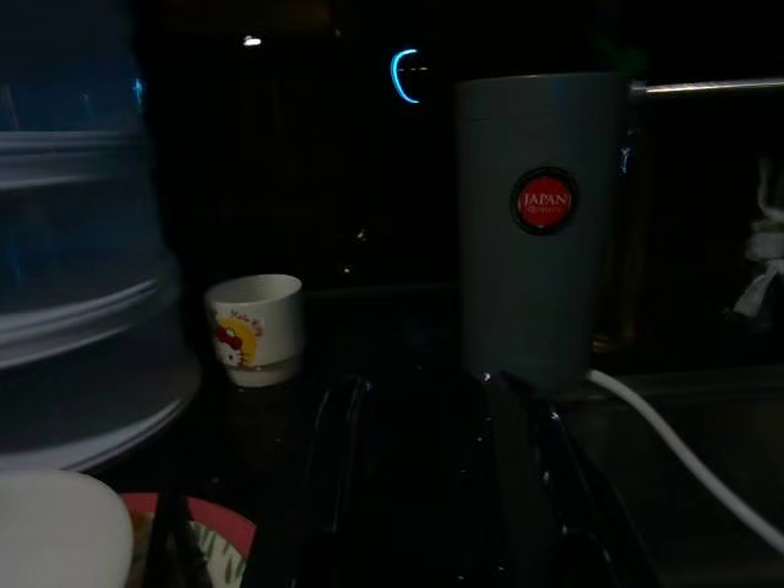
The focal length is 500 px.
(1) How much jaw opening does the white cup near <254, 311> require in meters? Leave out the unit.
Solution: 0.08
